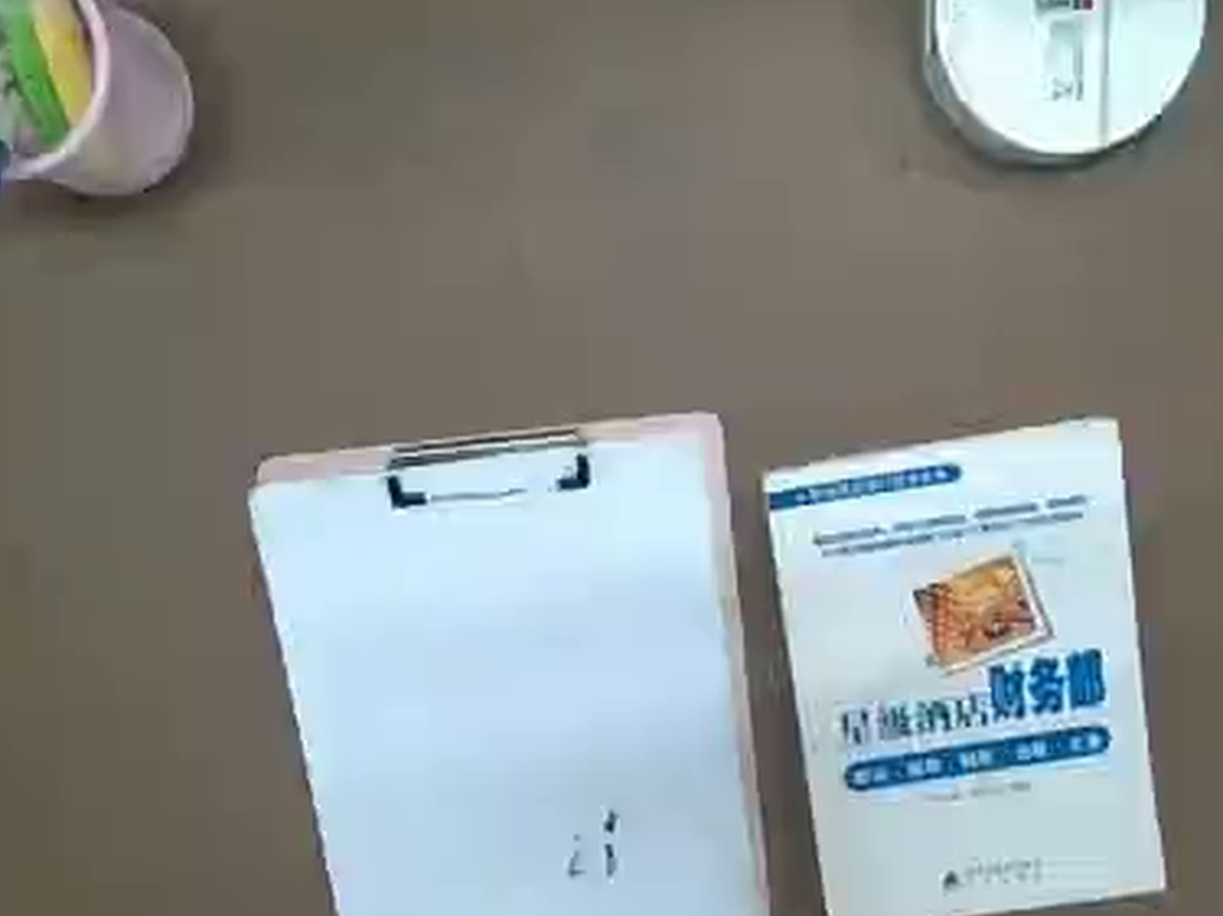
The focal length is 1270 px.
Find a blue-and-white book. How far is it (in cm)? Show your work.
Location: (970, 669)
Edge pixels: (937, 444), (1005, 915)
Apparent size = sqrt((1005 - 937)**2 + (915 - 444)**2) = 476 px
True size ~ 24.5 cm
Depth = focal length * true size / apparent size = 1270 * 24.5 / 476 = 65.4 cm
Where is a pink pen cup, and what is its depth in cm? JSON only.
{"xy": [24, 79], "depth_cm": 49.0}
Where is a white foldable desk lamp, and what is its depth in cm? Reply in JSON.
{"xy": [1058, 11], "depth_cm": 54.0}
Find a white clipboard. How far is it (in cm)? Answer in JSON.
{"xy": [513, 731], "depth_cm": 63.1}
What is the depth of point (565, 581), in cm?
61.3
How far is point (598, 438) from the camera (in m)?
0.60
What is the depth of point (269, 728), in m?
0.63
